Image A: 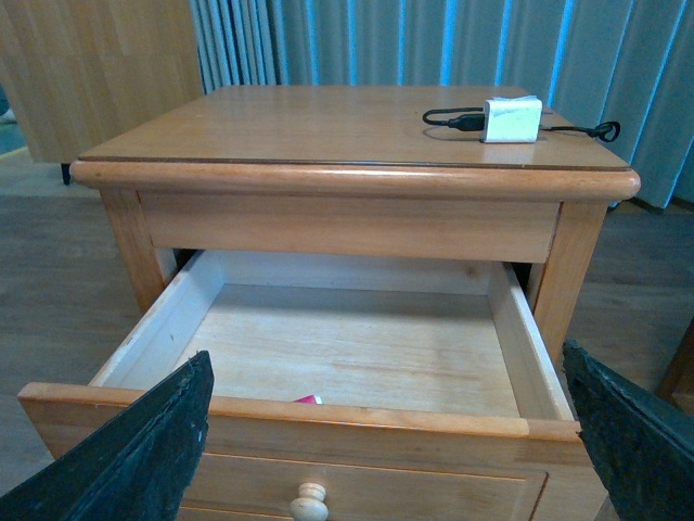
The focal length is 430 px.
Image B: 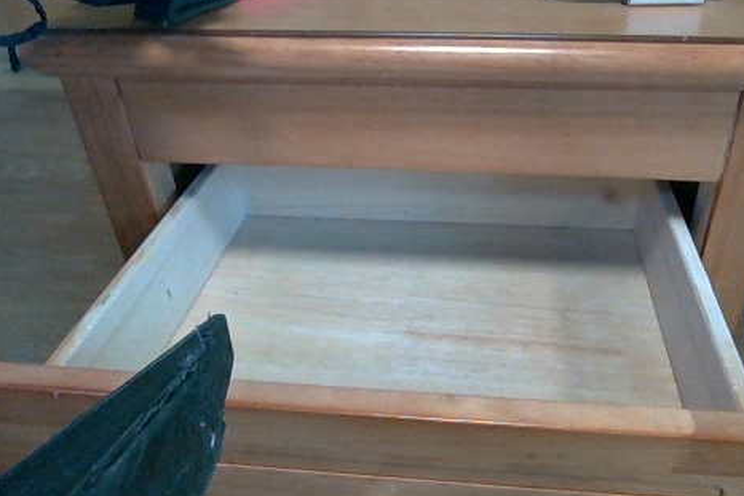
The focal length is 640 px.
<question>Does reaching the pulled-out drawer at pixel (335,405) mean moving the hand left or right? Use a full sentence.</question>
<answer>Horizontally, the pulled-out drawer at pixel (335,405) is offset from the gripper to the left.</answer>
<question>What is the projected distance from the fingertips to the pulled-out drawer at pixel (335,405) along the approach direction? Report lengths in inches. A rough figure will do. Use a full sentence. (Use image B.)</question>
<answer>In the gripper's forward direction, the gap from the tips to the pulled-out drawer at pixel (335,405) measures 4 inches.</answer>
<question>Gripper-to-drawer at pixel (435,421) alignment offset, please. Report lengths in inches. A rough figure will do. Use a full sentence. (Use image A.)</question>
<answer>In its own frame, the gripper should go toward the drawer at pixel (435,421) by 2 inches right and 5 inches down.</answer>
